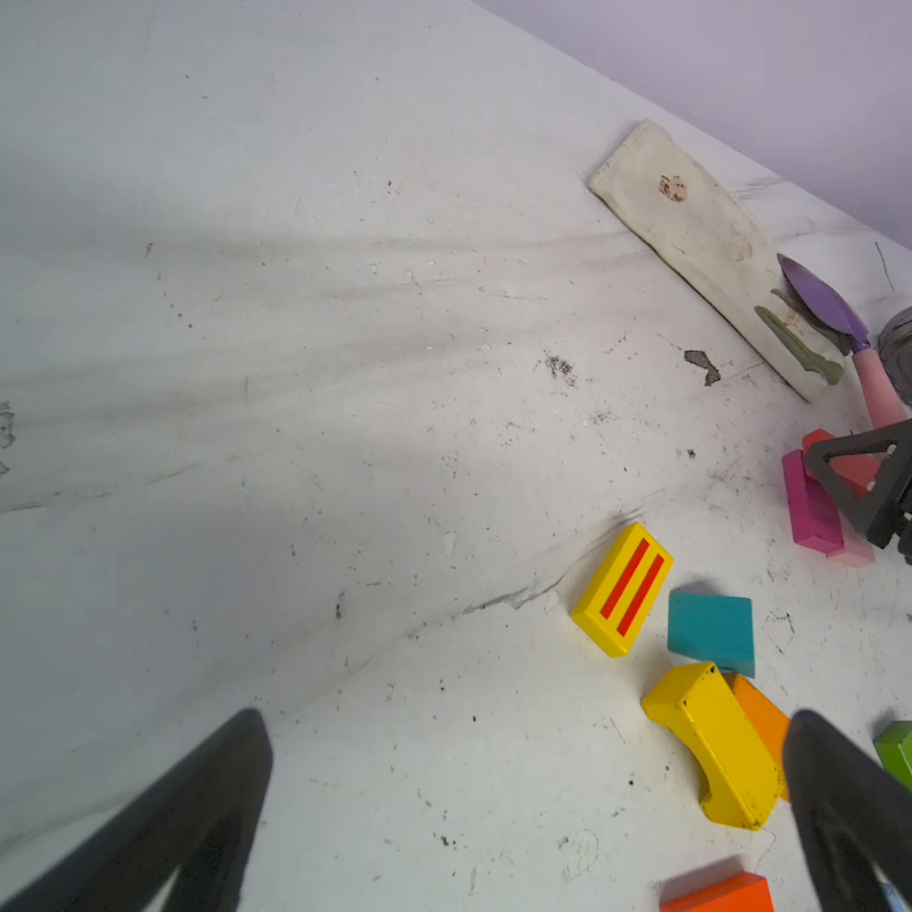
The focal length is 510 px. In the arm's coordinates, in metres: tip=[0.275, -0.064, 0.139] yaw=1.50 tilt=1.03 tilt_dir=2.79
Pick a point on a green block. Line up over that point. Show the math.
Green block: at (907, 752)
Going straight down, the gripper lands at: (387, 750)
Gap right in the image ≈ 0.286 m
Gap up in the image ≈ -0.005 m
Image right, in the arm's axes = (cos(yaw), sin(yaw)) = (cos(1.50), sin(1.50)) = (0.071, 0.997)
Image up, in the arm's axes = (-sin(yaw), cos(yaw)) = (-0.997, 0.071)
Move = gap right · image right + gap up · image up = 0.286 · (0.071, 0.997) + (-0.005) · (-0.997, 0.071) = (0.025, 0.285) m
New position = tip + move = (0.275, -0.064) + (0.025, 0.285) = (0.300, 0.221) m
Distance to move = √(0.025² + 0.285²) = 0.286 m
Lined up to begin with (within 0.02 m)? 0.286 ≥ 0.02, so no
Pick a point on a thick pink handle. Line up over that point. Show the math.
Thick pink handle: at (876, 400)
Going straight down, the gripper lands at: (387, 750)
Gap right in the image ≈ 0.355 m
Gap up in the image ≈ 0.226 m
Image right, in the arm's axes = (cos(yaw), sin(yaw)) = (cos(1.50), sin(1.50)) = (0.071, 0.997)
Image up, in the arm's axes = (-sin(yaw), cos(yaw)) = (-0.997, 0.071)
Move = gap right · image right + gap up · image up = 0.355 · (0.071, 0.997) + 0.226 · (-0.997, 0.071) = (-0.200, 0.370) m
New position = tip + move = (0.275, -0.064) + (-0.200, 0.370) = (0.075, 0.306) m
Distance to move = √((-0.200)² + 0.370²) = 0.421 m
Lined up to begin with (within 0.02 m)? 0.421 ≥ 0.02, so no
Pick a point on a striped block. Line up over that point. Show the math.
Striped block: at (618, 600)
Going straight down, the gripper lands at: (387, 750)
Gap right in the image ≈ 0.098 m
Gap up in the image ≈ 0.057 m
Image right, in the arm's axes = (cos(yaw), sin(yaw)) = (cos(1.50), sin(1.50)) = (0.071, 0.997)
Image up, in the arm's axes = (-sin(yaw), cos(yaw)) = (-0.997, 0.071)
Move = gap right · image right + gap up · image up = 0.098 · (0.071, 0.997) + 0.057 · (-0.997, 0.071) = (-0.050, 0.102) m
New position = tip + move = (0.275, -0.064) + (-0.050, 0.102) = (0.225, 0.038) m
Distance to move = √((-0.050)² + 0.102²) = 0.114 m
Lined up to begin with (within 0.02 m)? 0.114 ≥ 0.02, so no
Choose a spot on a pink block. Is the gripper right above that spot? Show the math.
Pink block: at (811, 505)
Going straight down, the gripper lands at: (387, 750)
Gap right in the image ≈ 0.254 m
Gap up in the image ≈ 0.127 m
Image right, in the arm's axes = (cos(yaw), sin(yaw)) = (cos(1.50), sin(1.50)) = (0.071, 0.997)
Image up, in the arm's axes = (-sin(yaw), cos(yaw)) = (-0.997, 0.071)
Move = gap right · image right + gap up · image up = 0.254 · (0.071, 0.997) + 0.127 · (-0.997, 0.071) = (-0.109, 0.262) m
New position = tip + move = (0.275, -0.064) + (-0.109, 0.262) = (0.166, 0.198) m
Distance to move = √((-0.109)² + 0.262²) = 0.284 m
Lined up (within 0.02 m)? 0.284 ≥ 0.02, so no
